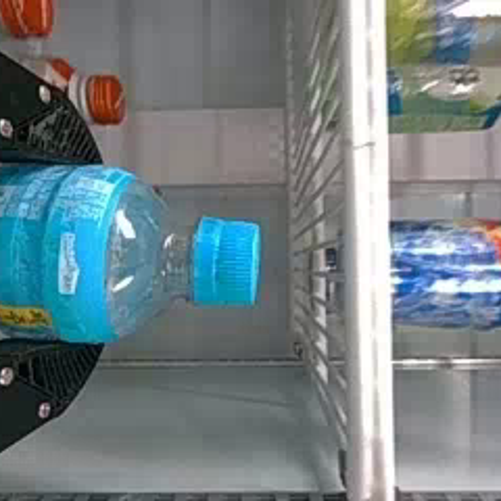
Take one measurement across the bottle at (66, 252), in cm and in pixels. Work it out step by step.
Physical size ~ 5.8 cm
Endpoints: (64, 339), (69, 168)
Size in the image = sqrt((69 - 64)**2 + (339 - 168)**2) = 171 px
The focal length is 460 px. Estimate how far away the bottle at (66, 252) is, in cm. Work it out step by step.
Depth = focal length * physical size / size in the image = 460 * 5.8 / 171 = 15.6 cm
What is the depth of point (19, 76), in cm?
13.7
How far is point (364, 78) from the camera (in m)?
0.155
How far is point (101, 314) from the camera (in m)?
0.149
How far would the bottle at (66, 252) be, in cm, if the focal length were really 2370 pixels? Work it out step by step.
Depth = focal length * physical size / size in the image = 2370 * 5.8 / 171 = 80.4 cm
